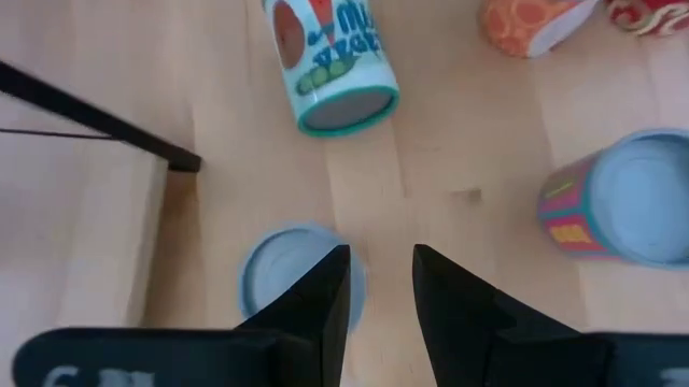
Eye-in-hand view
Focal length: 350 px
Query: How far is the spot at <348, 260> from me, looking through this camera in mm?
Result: 94
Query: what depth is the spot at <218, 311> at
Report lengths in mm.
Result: 228
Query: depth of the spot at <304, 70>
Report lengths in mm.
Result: 182
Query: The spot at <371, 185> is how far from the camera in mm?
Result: 227
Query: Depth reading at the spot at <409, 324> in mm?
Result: 213
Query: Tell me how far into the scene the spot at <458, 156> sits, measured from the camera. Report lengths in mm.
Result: 223
